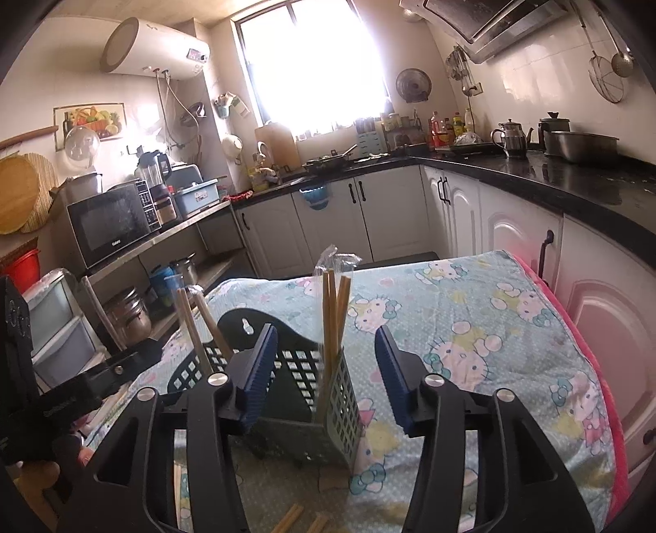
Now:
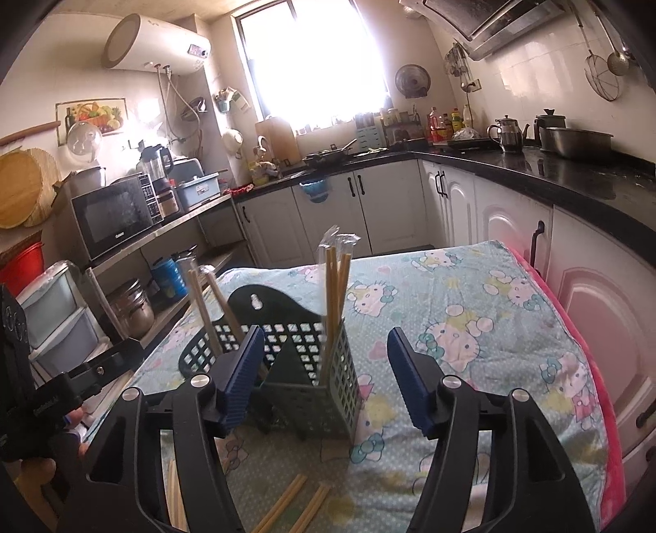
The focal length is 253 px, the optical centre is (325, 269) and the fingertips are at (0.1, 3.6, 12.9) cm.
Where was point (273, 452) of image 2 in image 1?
[269, 480]
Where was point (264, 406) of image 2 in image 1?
[257, 436]
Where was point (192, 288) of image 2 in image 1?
[181, 308]
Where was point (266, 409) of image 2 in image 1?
[260, 439]
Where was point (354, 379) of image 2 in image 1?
[353, 407]
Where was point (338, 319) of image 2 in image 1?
[337, 348]
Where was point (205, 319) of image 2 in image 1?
[195, 340]
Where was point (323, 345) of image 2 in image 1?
[321, 373]
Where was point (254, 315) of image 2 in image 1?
[246, 339]
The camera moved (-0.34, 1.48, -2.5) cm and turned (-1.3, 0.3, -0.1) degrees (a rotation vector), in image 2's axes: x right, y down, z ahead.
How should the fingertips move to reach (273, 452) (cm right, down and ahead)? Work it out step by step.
In image 1: (269, 480)
Lens distortion: too large to triangulate
Depth ≈ 22.4 cm
Right of the camera ≈ -5.9 cm
Down from the camera ≈ 20.6 cm
Offset = (right, down, depth) − fingertips = (-5.9, 20.6, 22.4) − (0.1, 3.6, 12.9) = (-6.0, 17.0, 9.5) cm
Between the fingers? no
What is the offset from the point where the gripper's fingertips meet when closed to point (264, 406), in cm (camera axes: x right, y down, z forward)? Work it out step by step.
In image 1: (257, 436)
Lens distortion: too large to triangulate
Depth ≈ 22.7 cm
Right of the camera ≈ -6.3 cm
Down from the camera ≈ 14.0 cm
Offset = (right, down, depth) − fingertips = (-6.3, 14.0, 22.7) − (0.1, 3.6, 12.9) = (-6.4, 10.4, 9.8) cm
Between the fingers? no
